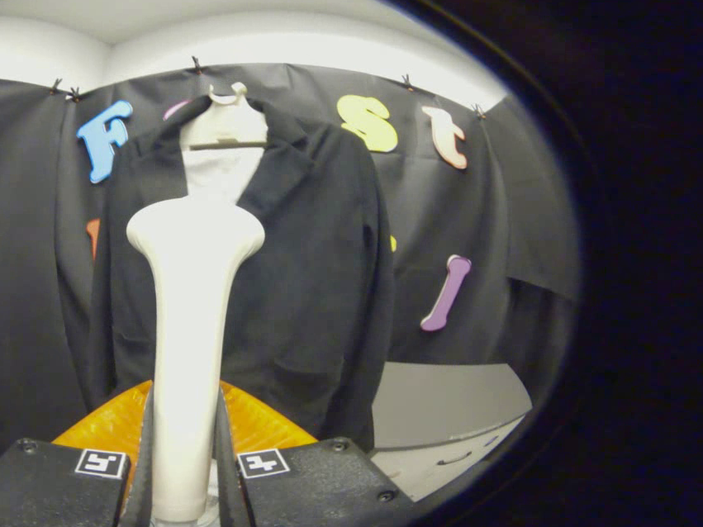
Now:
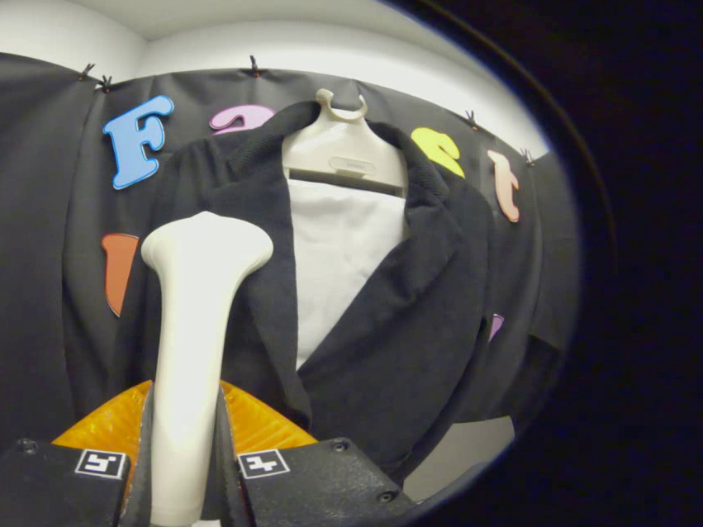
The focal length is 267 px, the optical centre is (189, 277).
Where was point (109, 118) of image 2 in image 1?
[80, 124]
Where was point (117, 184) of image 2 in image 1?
[94, 179]
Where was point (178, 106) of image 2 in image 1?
[135, 108]
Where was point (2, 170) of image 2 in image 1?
out of view
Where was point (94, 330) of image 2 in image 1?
[88, 305]
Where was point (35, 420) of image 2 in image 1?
[44, 399]
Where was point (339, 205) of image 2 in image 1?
[216, 161]
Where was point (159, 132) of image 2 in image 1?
[122, 131]
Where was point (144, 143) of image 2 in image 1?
[111, 142]
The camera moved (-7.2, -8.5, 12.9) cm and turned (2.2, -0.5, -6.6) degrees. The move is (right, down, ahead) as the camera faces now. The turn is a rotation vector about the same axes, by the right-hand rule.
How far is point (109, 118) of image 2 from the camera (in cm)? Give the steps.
In image 1: (80, 124)
Lens distortion: too large to triangulate
Depth ≈ 76.8 cm
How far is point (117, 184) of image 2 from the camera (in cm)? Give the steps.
In image 1: (94, 179)
Lens distortion: too large to triangulate
Depth ≈ 76.4 cm
